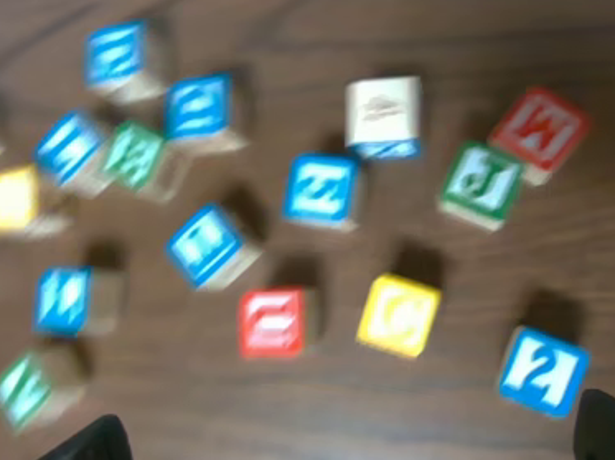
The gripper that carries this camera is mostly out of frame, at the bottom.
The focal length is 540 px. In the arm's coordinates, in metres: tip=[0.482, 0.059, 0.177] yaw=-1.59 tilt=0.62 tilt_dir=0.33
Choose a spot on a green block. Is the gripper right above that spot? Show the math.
Green block: at (137, 145)
Going straight down, the gripper lands at: (421, 379)
Gap right in the image ≈ -0.143 m
Gap up in the image ≈ 0.120 m
Image right, in the arm's axes = (cos(yaw), sin(yaw)) = (cos(-1.59), sin(-1.59)) = (-0.019, -1.000)
Image up, in the arm's axes = (-sin(yaw), cos(yaw)) = (1.000, -0.019)
Move = gap right × image right + gap up × image up = -0.143 × (-0.019, -1.000) + 0.120 × (1.000, -0.019) = (0.123, 0.141) m
Goal = tip + move = (0.482, 0.059) + (0.123, 0.141) = (0.605, 0.200) m
Distance to move = √(0.123² + 0.141²) = 0.187 m
Lined up (within 0.02 m)? 0.187 ≥ 0.02, so no
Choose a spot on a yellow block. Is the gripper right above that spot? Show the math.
Yellow block: at (9, 192)
Going straight down, the gripper lands at: (421, 379)
Gap right in the image ≈ -0.226 m
Gap up in the image ≈ 0.100 m
Image right, in the arm's axes = (cos(yaw), sin(yaw)) = (cos(-1.59), sin(-1.59)) = (-0.019, -1.000)
Image up, in the arm's axes = (-sin(yaw), cos(yaw)) = (1.000, -0.019)
Move = gap right × image right + gap up × image up = -0.226 × (-0.019, -1.000) + 0.100 × (1.000, -0.019) = (0.104, 0.224) m
Goal = tip + move = (0.482, 0.059) + (0.104, 0.224) = (0.586, 0.283) m
Distance to move = √(0.104² + 0.224²) = 0.247 m
Lined up (within 0.02 m)? 0.247 ≥ 0.02, so no
